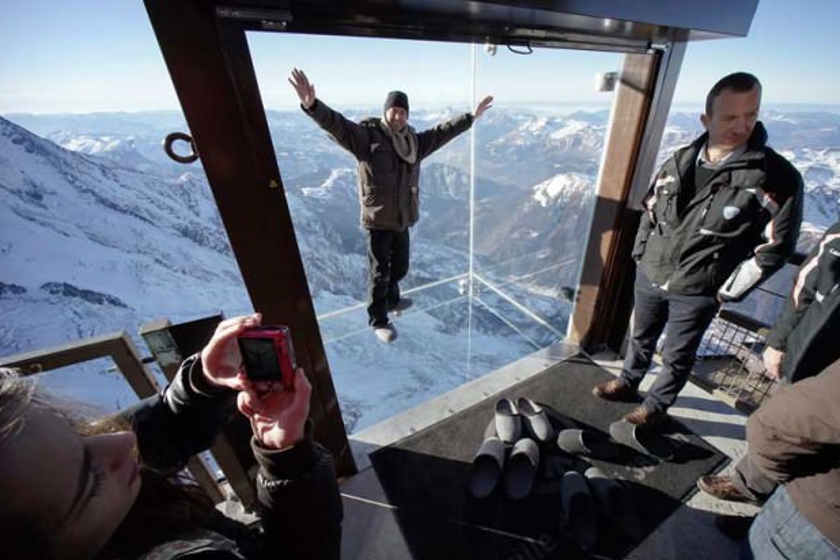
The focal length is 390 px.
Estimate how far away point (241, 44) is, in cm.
83.8
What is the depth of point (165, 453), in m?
0.757
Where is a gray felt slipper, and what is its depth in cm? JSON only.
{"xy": [578, 510], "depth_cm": 130.2}
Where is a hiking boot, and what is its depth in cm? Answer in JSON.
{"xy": [723, 488], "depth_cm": 136.4}
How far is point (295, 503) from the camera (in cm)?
65.5
